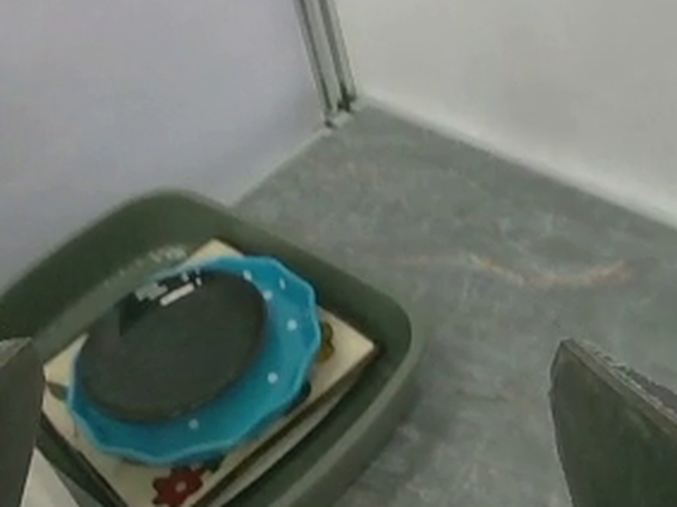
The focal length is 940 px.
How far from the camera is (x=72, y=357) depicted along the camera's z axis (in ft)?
2.405

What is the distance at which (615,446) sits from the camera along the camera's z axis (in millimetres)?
121

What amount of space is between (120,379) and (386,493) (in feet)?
0.680

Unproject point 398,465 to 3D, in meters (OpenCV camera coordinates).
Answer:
(0.041, 0.145, 0.647)

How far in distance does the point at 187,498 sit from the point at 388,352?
173mm

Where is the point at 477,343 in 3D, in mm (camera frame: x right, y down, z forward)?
(104, 68, 713)

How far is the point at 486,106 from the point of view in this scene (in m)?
0.878

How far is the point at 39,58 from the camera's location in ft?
2.581

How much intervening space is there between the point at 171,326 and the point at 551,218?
0.330 meters

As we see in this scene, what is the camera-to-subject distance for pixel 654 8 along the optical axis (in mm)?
680

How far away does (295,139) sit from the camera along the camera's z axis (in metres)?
1.003

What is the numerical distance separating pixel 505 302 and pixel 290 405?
0.645 ft

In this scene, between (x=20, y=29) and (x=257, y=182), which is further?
(x=257, y=182)

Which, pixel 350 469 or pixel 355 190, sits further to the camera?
pixel 355 190

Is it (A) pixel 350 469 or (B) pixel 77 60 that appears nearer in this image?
(A) pixel 350 469

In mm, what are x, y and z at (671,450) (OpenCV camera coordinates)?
(36, 21, 103)

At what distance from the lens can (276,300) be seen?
28.00 inches

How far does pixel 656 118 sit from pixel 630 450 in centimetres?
67.2

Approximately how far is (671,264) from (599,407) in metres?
0.644

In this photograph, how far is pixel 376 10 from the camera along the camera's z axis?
2.991 ft

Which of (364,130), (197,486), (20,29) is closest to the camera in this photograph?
(197,486)

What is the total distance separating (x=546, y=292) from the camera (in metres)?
0.735

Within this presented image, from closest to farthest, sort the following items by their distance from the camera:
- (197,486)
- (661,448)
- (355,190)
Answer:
(661,448), (197,486), (355,190)
